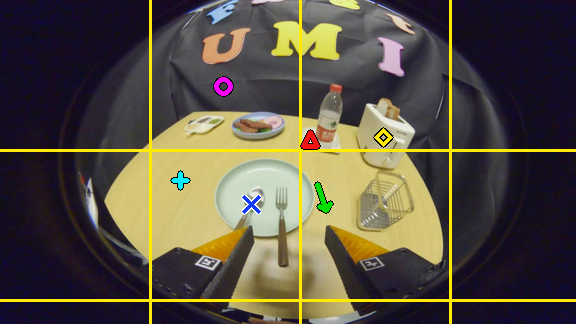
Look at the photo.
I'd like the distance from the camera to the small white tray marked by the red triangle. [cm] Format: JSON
{"result_cm": 48.3}
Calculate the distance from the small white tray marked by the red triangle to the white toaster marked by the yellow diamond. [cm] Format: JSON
{"result_cm": 24.1}
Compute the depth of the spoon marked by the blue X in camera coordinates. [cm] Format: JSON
{"result_cm": 25.9}
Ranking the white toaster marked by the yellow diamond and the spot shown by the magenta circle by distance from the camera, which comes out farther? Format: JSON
{"result": "spot shown by the magenta circle"}
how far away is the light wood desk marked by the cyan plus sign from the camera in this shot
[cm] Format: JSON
{"result_cm": 30.2}
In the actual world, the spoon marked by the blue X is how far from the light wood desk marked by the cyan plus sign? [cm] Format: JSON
{"result_cm": 23.3}
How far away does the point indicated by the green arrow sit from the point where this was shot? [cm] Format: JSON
{"result_cm": 27.8}
